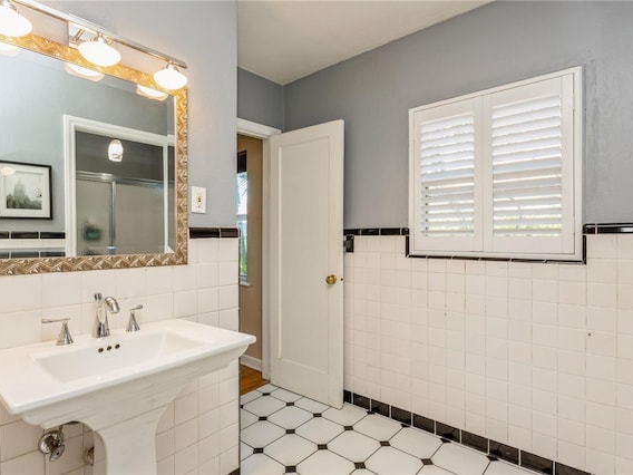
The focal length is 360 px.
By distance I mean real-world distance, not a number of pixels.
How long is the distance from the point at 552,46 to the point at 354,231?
155 centimetres

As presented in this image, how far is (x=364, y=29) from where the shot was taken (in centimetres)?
228

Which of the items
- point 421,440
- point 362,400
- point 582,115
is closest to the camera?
point 582,115

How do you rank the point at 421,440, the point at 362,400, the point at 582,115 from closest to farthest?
1. the point at 582,115
2. the point at 421,440
3. the point at 362,400

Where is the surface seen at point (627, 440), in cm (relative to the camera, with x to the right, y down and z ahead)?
(144, 94, 163)

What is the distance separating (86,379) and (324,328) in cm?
186

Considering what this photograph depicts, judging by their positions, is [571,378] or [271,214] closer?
[571,378]

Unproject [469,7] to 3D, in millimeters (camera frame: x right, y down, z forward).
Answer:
(887, -1331, 2055)

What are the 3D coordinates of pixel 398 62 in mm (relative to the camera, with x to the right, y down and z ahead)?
(553, -1176, 2399)

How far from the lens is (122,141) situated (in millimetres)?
1518

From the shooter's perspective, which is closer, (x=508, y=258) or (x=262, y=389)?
(x=508, y=258)

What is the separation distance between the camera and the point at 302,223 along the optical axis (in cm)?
277

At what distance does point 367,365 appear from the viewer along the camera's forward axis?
8.39ft

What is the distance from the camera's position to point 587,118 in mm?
1728

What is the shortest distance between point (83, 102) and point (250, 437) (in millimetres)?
2011

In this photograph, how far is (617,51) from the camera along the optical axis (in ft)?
5.44

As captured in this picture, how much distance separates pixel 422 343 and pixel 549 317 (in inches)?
29.1

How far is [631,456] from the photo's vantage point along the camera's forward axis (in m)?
1.63

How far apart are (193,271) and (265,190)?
1516 mm

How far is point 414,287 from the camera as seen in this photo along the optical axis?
2.32 m

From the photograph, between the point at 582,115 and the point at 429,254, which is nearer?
the point at 582,115

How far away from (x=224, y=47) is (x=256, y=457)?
7.29ft

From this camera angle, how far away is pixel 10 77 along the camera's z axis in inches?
48.6
